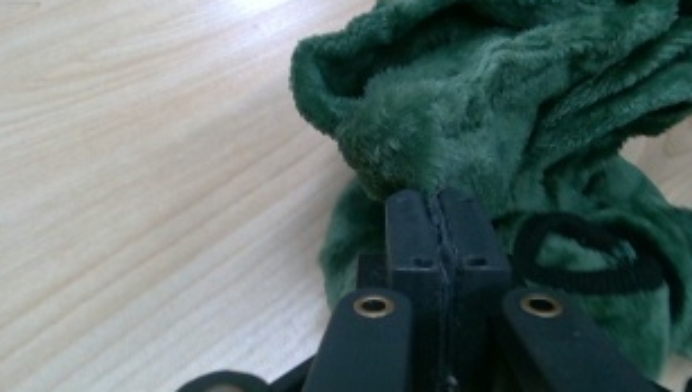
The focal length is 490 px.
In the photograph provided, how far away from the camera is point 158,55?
25.3 centimetres

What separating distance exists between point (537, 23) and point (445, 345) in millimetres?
118

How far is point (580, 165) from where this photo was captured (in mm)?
181

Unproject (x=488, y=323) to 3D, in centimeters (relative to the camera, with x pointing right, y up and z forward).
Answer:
(2.2, -2.0, 7.4)

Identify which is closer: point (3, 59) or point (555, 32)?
point (555, 32)

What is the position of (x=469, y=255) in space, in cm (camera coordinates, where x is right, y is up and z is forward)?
(2.0, -0.9, 7.6)

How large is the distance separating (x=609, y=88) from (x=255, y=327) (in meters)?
0.149

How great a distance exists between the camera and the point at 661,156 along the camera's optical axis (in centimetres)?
23.9

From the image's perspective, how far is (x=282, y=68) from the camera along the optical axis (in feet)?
0.833

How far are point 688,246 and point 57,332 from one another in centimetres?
23.8

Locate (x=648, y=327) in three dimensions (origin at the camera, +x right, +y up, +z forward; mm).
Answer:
(104, -46, 161)

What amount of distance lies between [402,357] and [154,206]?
6.86 inches

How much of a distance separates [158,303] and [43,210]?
65 millimetres

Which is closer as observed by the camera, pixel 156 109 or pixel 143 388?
pixel 143 388

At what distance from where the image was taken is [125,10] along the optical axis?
0.268m

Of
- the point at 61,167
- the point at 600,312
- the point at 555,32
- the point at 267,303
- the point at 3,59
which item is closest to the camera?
the point at 555,32

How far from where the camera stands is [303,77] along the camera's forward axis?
0.153 metres

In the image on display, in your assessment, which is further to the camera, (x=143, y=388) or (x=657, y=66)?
(x=143, y=388)

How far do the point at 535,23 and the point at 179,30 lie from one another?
0.615 ft

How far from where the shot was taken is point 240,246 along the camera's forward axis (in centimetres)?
20.3

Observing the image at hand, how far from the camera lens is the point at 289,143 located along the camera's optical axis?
230 millimetres

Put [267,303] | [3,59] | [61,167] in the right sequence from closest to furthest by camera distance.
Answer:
[267,303] → [61,167] → [3,59]

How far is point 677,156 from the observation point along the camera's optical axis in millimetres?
240
